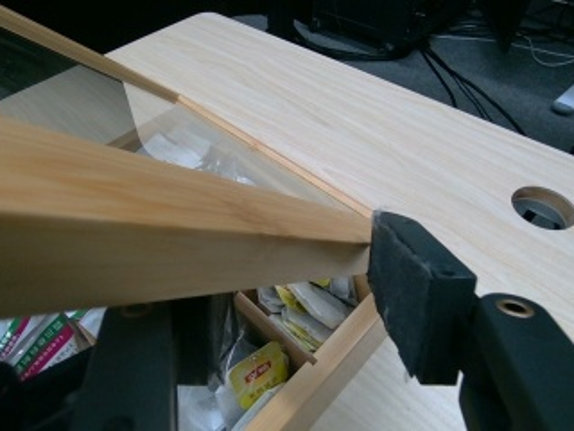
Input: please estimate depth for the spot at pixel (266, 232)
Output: The spot at pixel (266, 232) sits about 6.9 centimeters away.
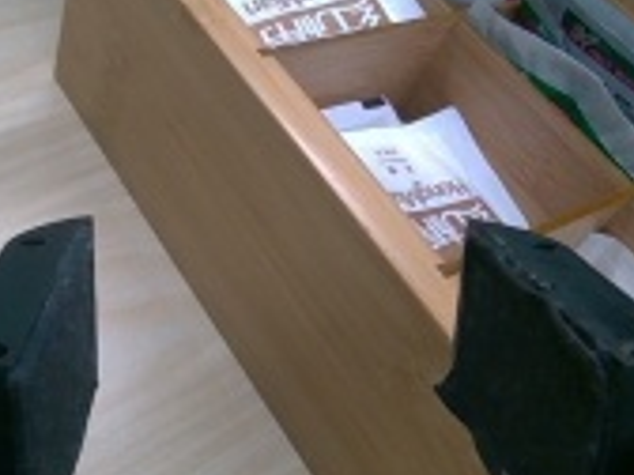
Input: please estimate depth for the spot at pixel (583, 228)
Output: The spot at pixel (583, 228) sits about 21.1 centimeters away.
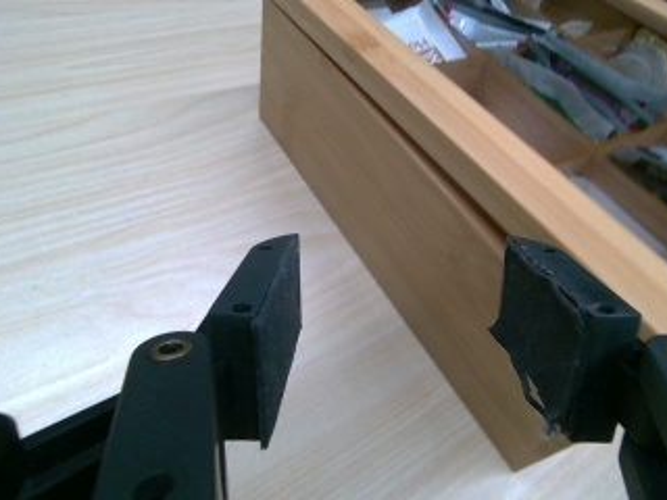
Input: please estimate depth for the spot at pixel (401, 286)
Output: The spot at pixel (401, 286) sits about 19.6 centimeters away.
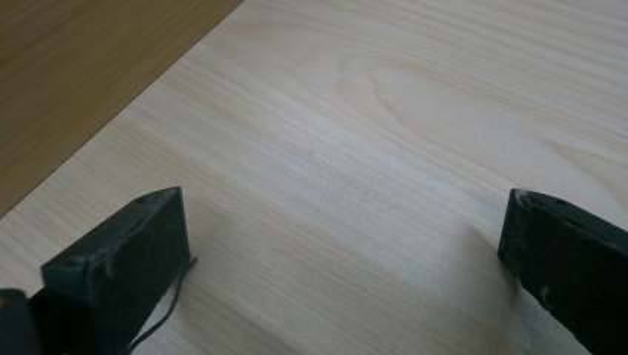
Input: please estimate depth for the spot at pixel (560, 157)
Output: The spot at pixel (560, 157) sits about 11.0 centimeters away.
